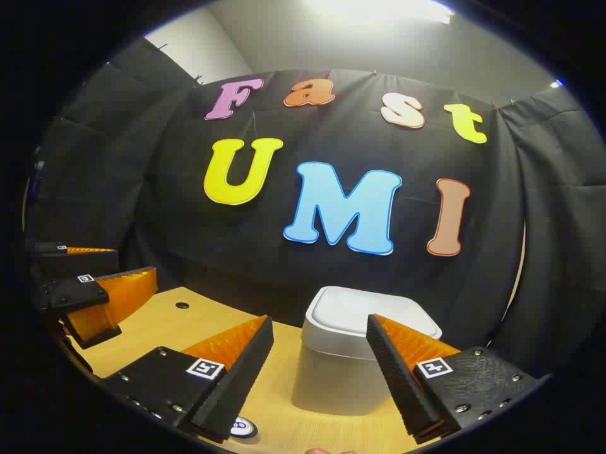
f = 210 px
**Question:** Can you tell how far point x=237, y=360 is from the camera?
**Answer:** Estimated at 7.6 centimeters.

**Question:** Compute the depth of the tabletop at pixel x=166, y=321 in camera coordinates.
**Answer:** Close to 43.7 centimeters.

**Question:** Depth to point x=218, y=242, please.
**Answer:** 69.2 centimeters or so.

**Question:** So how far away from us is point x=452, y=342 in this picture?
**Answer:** Its depth is about 50.2 centimeters.

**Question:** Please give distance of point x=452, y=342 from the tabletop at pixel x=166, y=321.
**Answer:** ~103.8 centimeters

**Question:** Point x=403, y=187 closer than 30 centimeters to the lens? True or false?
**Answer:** false

